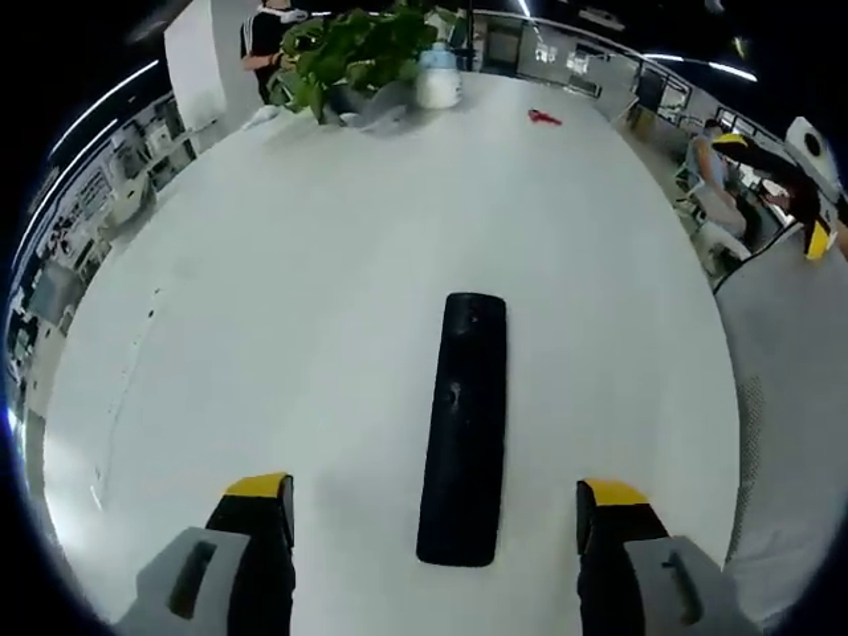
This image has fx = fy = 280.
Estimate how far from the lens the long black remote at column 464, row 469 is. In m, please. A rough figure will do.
0.12 m
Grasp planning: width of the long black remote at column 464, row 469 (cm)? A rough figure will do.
4 cm
